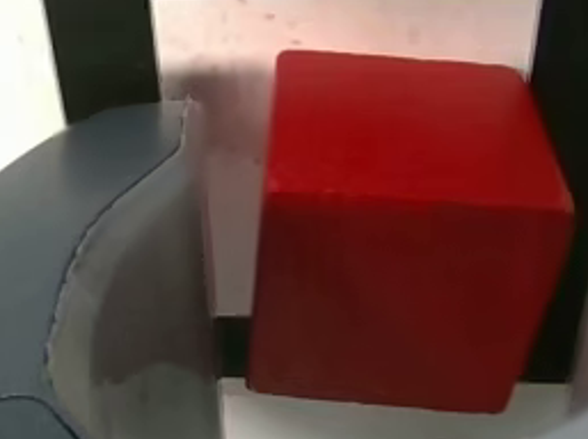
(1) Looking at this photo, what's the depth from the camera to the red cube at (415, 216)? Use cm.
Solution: about 11.8 centimetres
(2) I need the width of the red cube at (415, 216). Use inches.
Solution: about 1.6 inches
